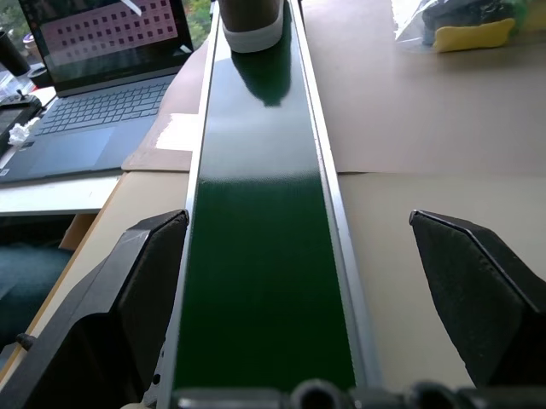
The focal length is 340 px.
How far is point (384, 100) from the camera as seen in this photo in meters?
0.327

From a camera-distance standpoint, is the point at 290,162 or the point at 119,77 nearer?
the point at 290,162

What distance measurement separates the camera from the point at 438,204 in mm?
241

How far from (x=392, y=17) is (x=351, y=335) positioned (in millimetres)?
416

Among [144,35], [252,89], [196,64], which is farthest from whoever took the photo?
[144,35]

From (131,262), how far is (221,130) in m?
0.188

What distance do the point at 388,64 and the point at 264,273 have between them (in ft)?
0.983

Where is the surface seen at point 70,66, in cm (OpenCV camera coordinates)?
(-39.9, -27.5, 65.7)

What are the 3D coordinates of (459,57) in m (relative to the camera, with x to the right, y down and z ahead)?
(0.193, -0.153, 0.343)

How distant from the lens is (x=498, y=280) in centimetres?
6.6

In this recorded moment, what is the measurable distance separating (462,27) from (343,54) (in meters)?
0.124

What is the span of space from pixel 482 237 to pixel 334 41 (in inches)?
15.86

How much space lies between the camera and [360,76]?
360 millimetres

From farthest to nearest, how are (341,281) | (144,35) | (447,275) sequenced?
(144,35) → (341,281) → (447,275)

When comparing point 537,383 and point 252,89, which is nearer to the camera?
point 537,383

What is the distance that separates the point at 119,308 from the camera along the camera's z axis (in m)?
0.061

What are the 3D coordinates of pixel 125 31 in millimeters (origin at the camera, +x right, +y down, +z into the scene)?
(-269, -321, 611)

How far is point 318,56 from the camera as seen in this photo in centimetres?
40.2

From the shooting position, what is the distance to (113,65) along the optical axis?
63.6 centimetres

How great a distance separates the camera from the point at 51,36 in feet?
2.114

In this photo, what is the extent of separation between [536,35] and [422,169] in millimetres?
209

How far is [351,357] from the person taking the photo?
0.452 feet
